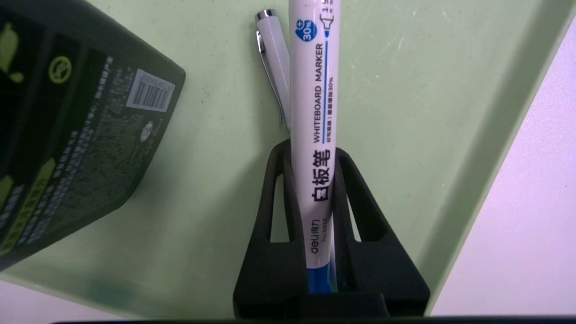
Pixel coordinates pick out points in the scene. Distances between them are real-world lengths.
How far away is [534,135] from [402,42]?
7.7 centimetres

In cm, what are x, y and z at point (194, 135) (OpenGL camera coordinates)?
(-3.9, 1.2, -12.2)

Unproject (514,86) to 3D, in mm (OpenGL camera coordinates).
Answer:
(98, 34, -124)

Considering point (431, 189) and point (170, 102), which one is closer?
point (170, 102)

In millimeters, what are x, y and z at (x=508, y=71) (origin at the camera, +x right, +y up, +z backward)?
(97, 41, -126)

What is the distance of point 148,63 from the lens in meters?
0.081

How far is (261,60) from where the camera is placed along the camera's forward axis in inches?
4.71

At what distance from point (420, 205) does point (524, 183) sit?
0.173 ft

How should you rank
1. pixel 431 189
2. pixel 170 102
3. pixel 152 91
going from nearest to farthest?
pixel 152 91 → pixel 170 102 → pixel 431 189

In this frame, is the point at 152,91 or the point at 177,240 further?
the point at 177,240

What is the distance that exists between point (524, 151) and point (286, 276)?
0.132 m

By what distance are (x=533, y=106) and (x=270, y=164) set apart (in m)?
0.124

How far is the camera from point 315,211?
10.8cm

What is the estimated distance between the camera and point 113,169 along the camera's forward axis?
0.089 metres

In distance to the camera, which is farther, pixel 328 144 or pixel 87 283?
pixel 87 283

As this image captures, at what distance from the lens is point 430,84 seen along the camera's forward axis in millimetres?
125

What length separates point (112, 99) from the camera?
70 mm

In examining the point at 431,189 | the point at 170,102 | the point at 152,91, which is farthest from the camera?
the point at 431,189

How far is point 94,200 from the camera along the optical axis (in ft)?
0.289

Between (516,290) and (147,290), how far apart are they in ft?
0.580

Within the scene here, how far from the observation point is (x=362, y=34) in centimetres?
12.1

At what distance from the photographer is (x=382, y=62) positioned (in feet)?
0.403

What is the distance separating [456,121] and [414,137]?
0.068 ft
